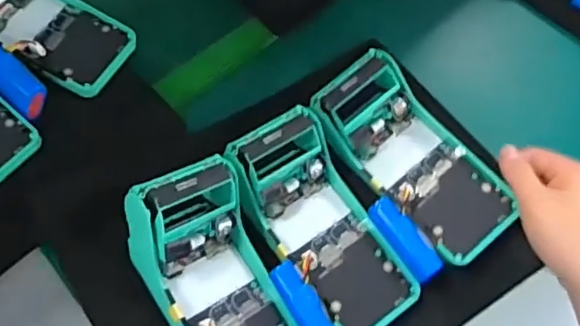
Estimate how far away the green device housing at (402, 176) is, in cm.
43.5
